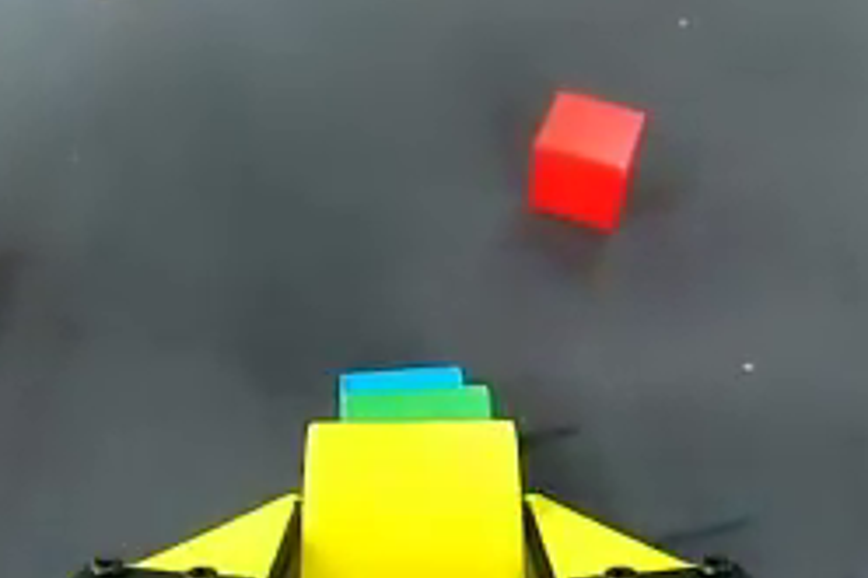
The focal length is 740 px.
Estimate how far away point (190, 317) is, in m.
0.225
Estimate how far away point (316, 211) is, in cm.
25.1
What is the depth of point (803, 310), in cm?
22.0
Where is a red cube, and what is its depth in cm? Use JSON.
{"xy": [593, 138], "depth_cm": 22.9}
